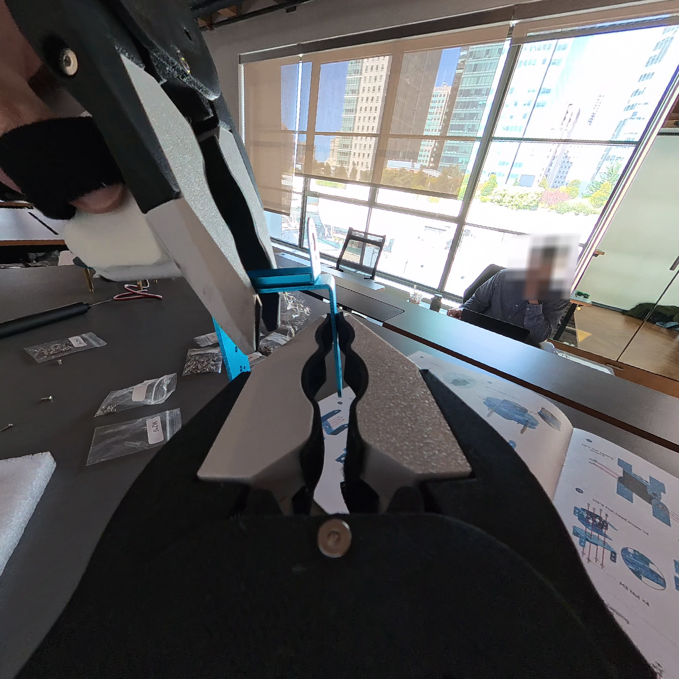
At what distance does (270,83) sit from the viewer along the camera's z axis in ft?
13.144

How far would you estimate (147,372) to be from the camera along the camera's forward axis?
0.305 meters

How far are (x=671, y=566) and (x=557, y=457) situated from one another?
89 millimetres

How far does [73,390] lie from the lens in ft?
0.877

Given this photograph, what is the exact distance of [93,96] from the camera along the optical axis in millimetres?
76

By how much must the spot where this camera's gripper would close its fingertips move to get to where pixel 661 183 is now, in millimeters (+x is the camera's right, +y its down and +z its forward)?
(2127, -1014, 1726)

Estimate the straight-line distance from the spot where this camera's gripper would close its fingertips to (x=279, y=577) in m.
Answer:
0.119

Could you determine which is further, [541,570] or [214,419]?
[214,419]

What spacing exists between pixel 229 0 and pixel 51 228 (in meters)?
3.291

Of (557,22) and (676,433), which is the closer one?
(676,433)

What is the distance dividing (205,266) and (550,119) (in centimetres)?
366.9

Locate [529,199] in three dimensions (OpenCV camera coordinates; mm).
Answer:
(1871, -1370, 2798)

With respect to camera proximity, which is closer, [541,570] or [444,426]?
[541,570]

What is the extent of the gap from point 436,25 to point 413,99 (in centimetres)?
56.0

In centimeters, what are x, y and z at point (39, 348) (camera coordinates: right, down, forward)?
(-33.1, 1.0, 31.5)

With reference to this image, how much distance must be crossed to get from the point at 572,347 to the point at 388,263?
7.498 feet

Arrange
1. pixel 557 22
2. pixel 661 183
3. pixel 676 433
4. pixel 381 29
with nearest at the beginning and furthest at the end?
pixel 676 433 → pixel 661 183 → pixel 557 22 → pixel 381 29

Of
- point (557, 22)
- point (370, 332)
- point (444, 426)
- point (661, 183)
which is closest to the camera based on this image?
point (444, 426)

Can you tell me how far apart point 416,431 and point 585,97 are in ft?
12.100

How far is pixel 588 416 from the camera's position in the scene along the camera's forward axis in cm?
35.2

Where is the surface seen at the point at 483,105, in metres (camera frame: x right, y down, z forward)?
(1.408, -2.288, 2.790)

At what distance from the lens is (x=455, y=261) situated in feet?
11.094

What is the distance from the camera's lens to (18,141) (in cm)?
8.7

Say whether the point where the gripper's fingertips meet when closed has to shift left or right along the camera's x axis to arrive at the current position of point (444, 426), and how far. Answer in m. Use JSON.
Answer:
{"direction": "right", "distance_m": 0.029}

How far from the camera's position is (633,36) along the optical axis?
6.994ft

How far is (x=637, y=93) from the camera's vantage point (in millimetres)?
2210

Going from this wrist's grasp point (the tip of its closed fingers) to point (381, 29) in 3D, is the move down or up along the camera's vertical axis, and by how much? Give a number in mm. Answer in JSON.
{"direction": "up", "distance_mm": 3152}
